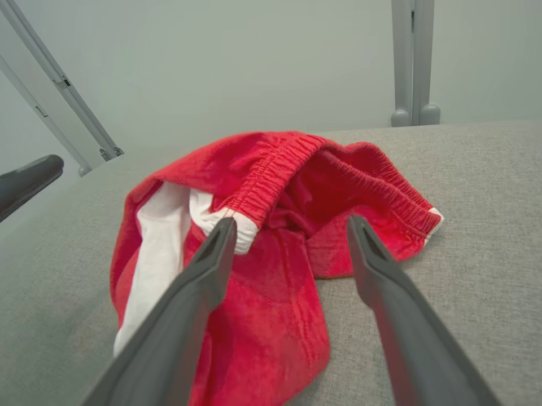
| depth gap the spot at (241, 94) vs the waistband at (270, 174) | 54.5 cm |
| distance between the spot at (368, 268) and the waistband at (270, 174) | 7.3 cm |
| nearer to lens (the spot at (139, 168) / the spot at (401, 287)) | The spot at (401, 287) |
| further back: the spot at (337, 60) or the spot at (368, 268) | The spot at (337, 60) |
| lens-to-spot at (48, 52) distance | 78.8 cm |
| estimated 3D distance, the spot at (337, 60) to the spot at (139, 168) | 43.8 cm |
